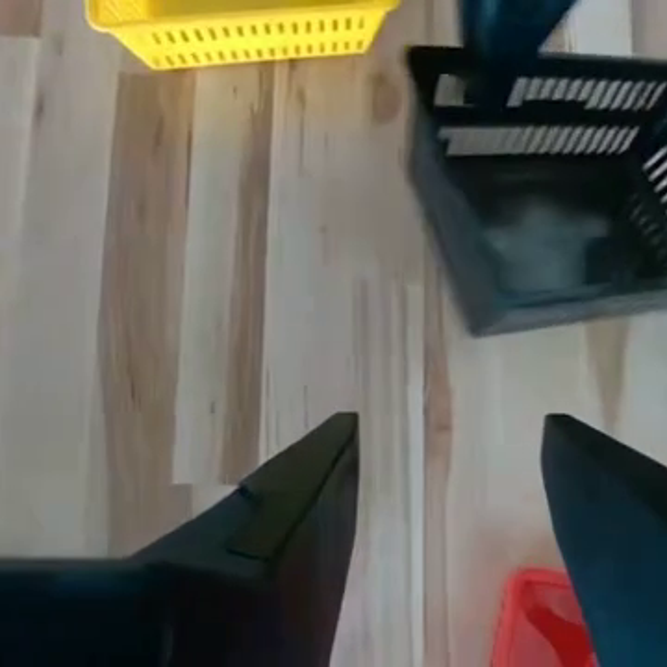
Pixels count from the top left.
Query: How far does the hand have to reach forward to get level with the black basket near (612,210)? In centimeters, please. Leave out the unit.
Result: 26.5
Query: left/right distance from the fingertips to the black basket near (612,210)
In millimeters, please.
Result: right 110
